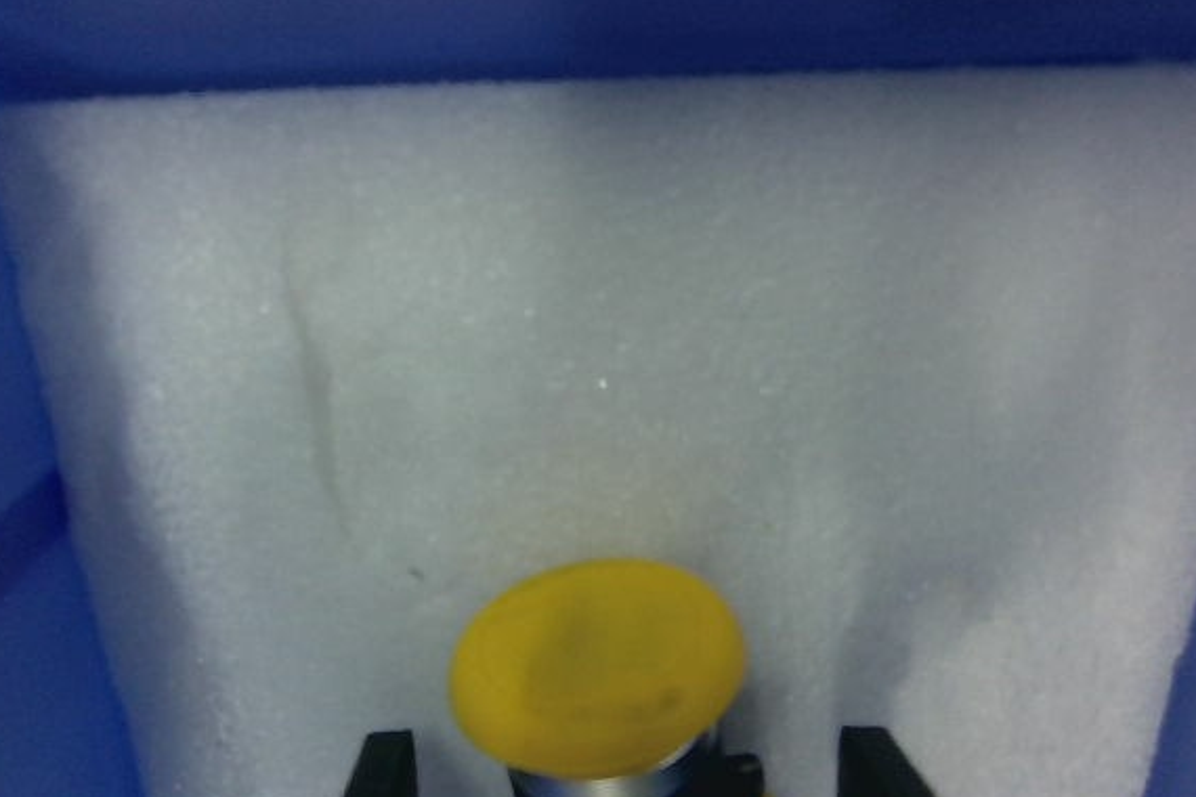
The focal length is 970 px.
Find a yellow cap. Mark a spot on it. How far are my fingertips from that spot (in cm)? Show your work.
Where the fingertips would meet: at (622, 776), depth ≈ 16.0 cm
Yellow cap: at (605, 663), depth ≈ 12.5 cm
Ahead = object depth - fingertip depth = 12.5 - 16.0 = -3.5 cm
Right of the fingertips ≈ -0.5 cm
Down from the fingertips ≈ -2.7 cm
Straight-line distance = sqrt(ahead^2 + right^2 + down^2) = sqrt((-3.5)^2 + (-0.5)^2 + (-2.7)^2) = 4.4 cm
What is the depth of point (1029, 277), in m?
0.135
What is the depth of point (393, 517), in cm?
14.5
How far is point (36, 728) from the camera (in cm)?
13.8
